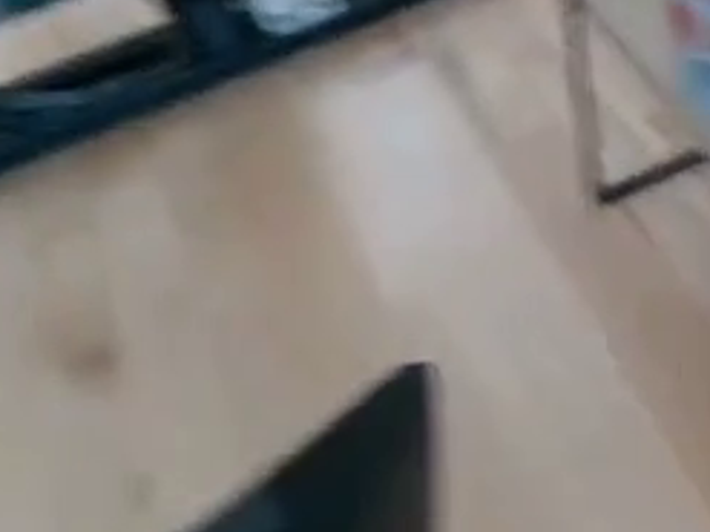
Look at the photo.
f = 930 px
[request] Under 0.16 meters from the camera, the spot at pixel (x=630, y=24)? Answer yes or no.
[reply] No
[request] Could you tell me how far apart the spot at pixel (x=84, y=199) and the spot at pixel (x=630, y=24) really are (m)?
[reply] Approximately 0.391 meters
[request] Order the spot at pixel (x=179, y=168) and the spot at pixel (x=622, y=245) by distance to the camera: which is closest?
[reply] The spot at pixel (x=622, y=245)
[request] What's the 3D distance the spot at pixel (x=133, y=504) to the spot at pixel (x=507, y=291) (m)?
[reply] Approximately 0.214 meters
